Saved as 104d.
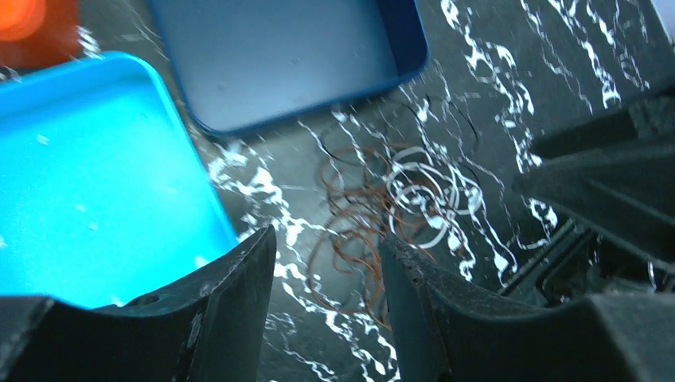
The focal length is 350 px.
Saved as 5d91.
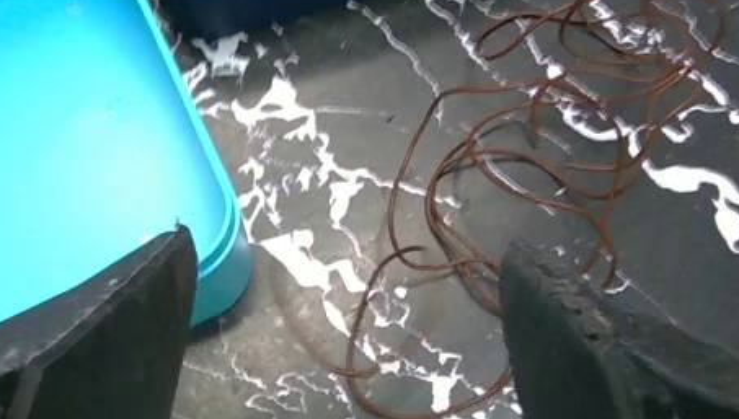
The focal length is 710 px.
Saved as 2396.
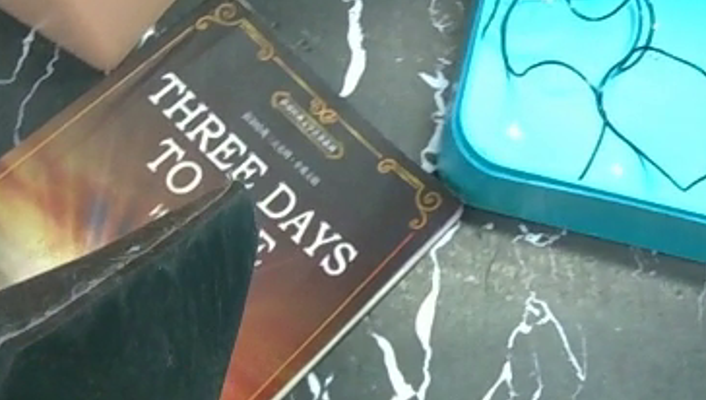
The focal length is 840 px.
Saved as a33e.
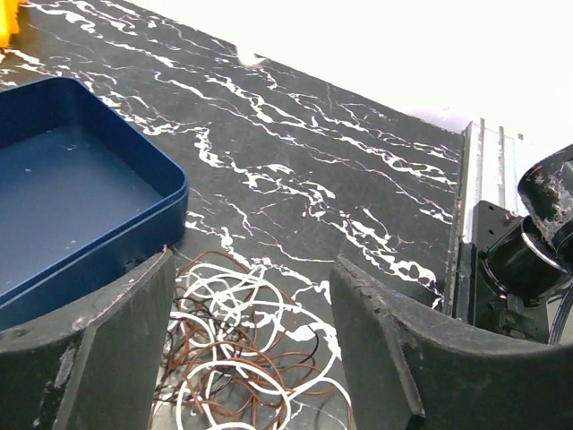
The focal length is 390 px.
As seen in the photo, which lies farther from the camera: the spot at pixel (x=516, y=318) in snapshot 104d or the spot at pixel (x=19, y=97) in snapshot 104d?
the spot at pixel (x=19, y=97) in snapshot 104d
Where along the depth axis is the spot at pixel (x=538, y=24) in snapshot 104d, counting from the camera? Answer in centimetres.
35.9 centimeters
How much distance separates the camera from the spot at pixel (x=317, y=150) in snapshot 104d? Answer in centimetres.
30.0 centimeters
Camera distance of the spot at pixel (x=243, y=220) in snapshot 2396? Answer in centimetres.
14.9 centimeters
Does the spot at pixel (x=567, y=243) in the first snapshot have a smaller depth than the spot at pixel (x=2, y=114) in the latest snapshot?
no
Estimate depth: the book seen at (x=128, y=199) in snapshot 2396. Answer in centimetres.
35.1 centimeters
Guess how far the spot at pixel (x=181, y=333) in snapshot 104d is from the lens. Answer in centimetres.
5.7 centimeters
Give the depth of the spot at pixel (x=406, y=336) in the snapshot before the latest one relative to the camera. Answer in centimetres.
35.1 centimeters
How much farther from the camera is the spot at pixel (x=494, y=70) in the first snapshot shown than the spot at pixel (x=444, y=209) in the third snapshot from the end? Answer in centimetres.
5.9 centimeters
